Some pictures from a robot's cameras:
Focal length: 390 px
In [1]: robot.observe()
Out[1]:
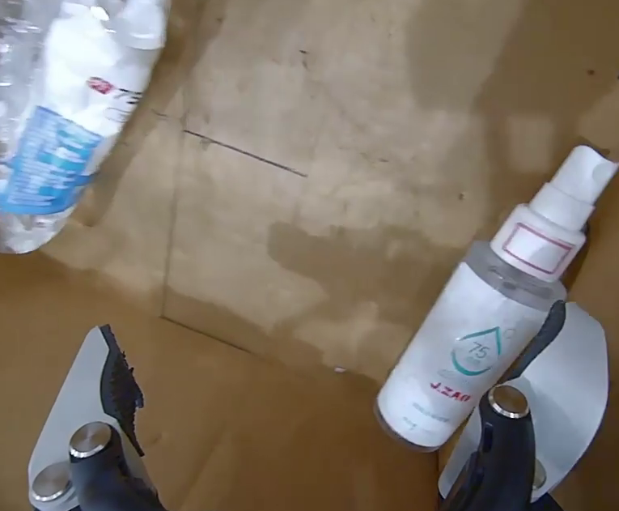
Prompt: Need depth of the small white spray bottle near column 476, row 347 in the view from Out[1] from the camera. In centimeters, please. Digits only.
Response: 14.7

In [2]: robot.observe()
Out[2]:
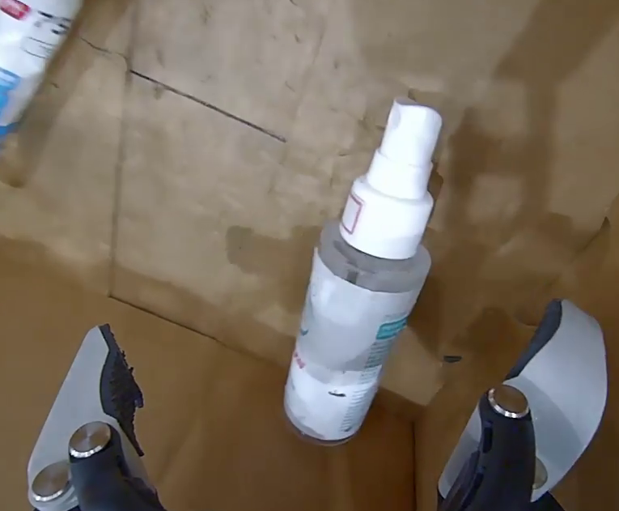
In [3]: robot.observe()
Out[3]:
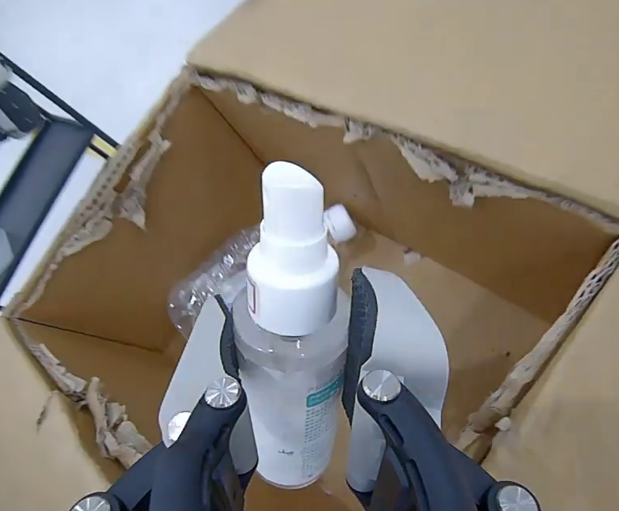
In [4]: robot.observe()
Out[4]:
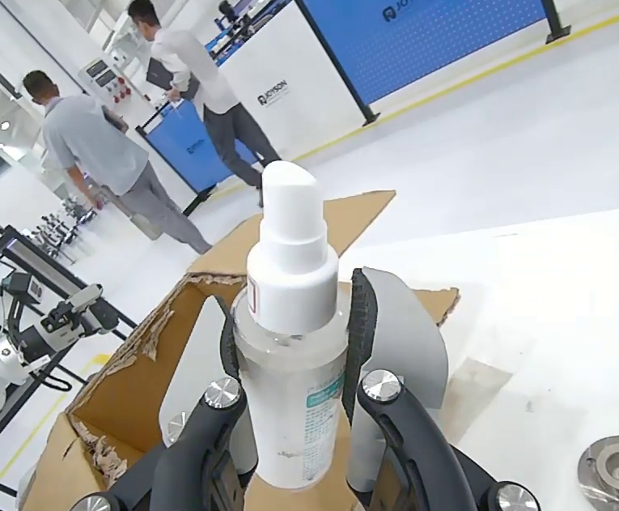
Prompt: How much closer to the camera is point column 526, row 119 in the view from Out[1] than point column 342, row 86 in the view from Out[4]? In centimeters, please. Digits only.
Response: 319.5

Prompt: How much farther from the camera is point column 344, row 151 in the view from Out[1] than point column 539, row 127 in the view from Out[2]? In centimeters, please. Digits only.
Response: 4.6

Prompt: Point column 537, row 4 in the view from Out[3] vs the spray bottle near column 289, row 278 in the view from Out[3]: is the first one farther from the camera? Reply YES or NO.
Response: YES

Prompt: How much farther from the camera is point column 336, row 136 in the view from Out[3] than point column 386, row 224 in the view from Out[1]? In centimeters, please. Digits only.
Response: 6.1

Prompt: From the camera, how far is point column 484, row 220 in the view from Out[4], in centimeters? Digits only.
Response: 154.8

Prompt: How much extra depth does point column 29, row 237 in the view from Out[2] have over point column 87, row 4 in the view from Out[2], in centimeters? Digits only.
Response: 5.6

